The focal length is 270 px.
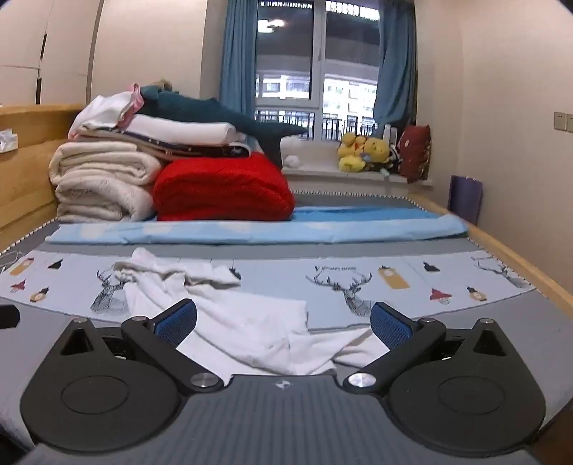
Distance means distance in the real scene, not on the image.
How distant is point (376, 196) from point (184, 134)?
1.177 m

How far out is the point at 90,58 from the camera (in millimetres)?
1134

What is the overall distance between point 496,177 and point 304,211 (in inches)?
47.19

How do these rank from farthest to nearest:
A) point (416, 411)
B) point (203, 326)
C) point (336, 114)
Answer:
1. point (336, 114)
2. point (203, 326)
3. point (416, 411)

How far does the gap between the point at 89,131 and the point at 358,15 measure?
2.521 meters

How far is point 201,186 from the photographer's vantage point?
1.012 metres

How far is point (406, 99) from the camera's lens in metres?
1.911

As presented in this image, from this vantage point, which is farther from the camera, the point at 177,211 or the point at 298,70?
the point at 298,70

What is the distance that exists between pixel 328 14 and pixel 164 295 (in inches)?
106.48

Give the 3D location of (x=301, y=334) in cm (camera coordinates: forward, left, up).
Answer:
(47.1, -3.2, -17.5)

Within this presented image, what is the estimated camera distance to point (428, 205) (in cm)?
141.3

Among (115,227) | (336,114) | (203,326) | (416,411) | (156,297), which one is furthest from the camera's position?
(336,114)

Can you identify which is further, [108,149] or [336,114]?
[336,114]

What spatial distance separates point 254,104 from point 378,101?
3.473ft

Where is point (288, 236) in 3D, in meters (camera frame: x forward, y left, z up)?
(0.950, -0.016, 0.012)

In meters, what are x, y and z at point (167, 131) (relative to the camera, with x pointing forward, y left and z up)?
(1.039, 0.518, 0.483)

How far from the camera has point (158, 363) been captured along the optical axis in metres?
0.061

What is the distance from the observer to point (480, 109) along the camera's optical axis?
123.9 centimetres

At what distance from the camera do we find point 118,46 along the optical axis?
1.154 m

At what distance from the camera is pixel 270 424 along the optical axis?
1.72 inches

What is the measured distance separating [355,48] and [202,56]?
154.8cm

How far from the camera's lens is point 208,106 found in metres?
1.128
